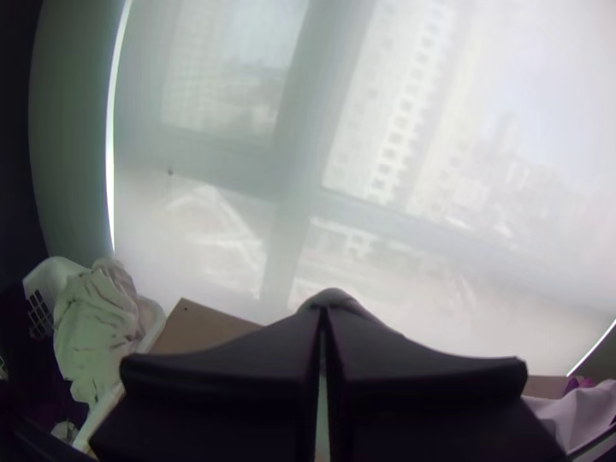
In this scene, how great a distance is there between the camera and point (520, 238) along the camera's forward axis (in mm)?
628

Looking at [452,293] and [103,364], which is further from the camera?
[452,293]

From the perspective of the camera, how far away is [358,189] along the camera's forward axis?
0.64 m

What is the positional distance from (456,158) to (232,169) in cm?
50.7

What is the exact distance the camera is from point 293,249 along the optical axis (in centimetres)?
73.3

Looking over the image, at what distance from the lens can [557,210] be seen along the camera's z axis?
1.878 feet

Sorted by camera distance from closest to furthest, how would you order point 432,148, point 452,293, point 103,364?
1. point 103,364
2. point 432,148
3. point 452,293

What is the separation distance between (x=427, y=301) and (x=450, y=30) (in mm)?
683

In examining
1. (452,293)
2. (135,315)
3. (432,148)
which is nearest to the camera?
(135,315)

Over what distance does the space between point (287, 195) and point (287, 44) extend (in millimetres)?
340

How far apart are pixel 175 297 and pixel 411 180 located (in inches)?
30.29

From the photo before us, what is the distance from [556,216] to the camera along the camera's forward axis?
579mm

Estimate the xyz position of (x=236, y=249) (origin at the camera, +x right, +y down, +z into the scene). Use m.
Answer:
(-0.186, 0.047, 0.753)

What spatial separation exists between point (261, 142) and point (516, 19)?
25.69 inches

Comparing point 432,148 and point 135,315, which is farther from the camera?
point 432,148

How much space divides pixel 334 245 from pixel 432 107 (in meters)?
0.39

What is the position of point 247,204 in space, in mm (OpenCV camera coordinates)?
(-144, -62, 695)

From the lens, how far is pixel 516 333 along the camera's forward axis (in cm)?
75.9

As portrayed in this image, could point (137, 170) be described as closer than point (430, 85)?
No

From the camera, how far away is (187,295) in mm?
853

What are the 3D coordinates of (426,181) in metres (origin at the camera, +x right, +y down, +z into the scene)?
(0.262, -0.110, 0.612)

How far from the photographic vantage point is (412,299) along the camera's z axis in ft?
2.47

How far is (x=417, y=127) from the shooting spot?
1.843 feet
